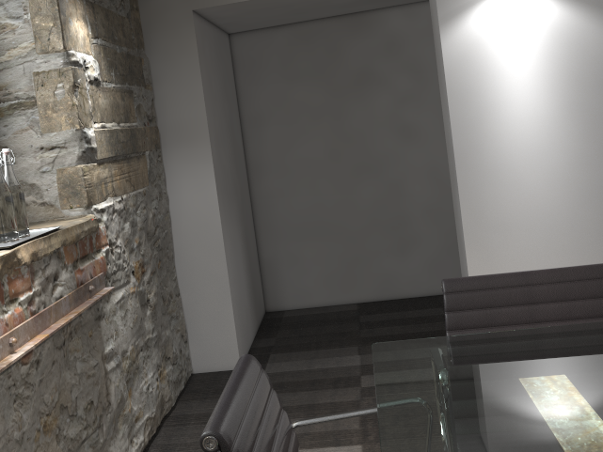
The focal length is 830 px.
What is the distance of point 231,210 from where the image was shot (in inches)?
199

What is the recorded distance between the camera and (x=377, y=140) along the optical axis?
19.2ft

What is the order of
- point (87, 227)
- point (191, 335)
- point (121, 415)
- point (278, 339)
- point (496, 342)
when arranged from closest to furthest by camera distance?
point (496, 342) → point (87, 227) → point (121, 415) → point (191, 335) → point (278, 339)

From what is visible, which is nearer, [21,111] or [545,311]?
[545,311]

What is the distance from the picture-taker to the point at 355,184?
591 cm

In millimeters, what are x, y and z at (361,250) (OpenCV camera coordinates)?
(421, 170, 5967)

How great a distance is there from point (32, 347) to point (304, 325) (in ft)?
10.7

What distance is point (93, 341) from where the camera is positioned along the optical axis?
315cm

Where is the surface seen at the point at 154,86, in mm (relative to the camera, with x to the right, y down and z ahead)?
(-810, -769, 4532)

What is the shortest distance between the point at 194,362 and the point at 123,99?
1616 mm

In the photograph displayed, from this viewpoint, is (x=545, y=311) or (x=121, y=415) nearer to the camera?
(x=545, y=311)

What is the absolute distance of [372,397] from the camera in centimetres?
401

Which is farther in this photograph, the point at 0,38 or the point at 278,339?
the point at 278,339

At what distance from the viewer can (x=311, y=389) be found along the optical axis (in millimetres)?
4231

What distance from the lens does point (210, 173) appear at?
458cm

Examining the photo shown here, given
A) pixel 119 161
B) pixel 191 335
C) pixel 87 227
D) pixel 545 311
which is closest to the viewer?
pixel 545 311

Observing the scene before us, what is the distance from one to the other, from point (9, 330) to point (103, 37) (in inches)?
69.0

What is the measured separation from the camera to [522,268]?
455cm

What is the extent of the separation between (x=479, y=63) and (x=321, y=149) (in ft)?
5.56

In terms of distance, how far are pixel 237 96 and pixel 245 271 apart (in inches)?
52.2

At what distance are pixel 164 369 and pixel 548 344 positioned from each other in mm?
2378

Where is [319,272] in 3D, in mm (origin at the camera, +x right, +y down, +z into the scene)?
(124, 333, 6005)

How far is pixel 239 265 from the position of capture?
16.7 ft
